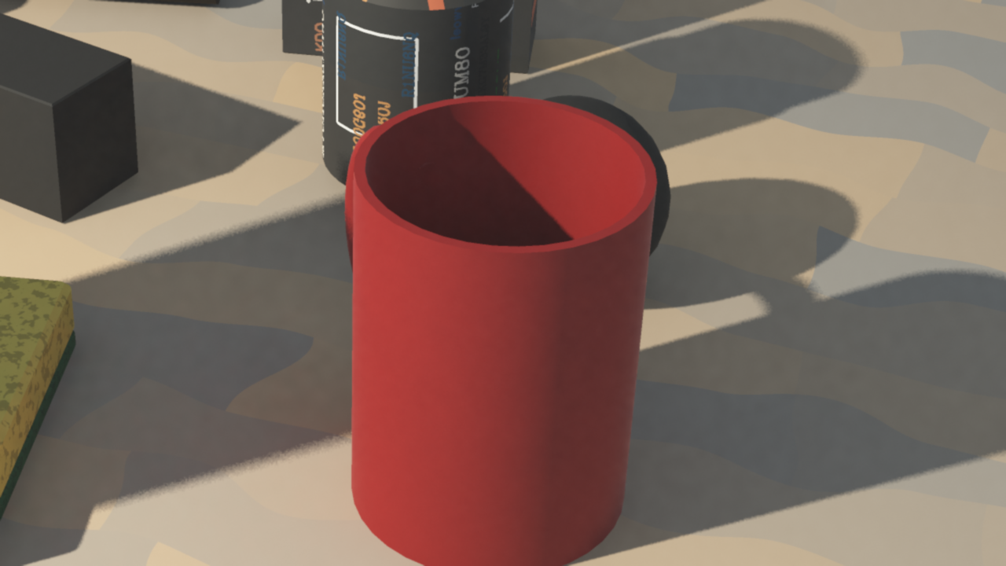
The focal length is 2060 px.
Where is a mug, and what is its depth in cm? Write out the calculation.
Location: (495, 331)
Endpoints: (352, 330), (640, 330)
Size in the image = 640 − 352 = 288 px
Physical size ≈ 7.9 cm
Depth = focal length × physical size / size in the image = 2060 × 7.9 / 288 = 56.5 cm
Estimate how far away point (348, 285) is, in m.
0.695
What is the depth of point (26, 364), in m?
0.610
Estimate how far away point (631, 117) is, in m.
0.679
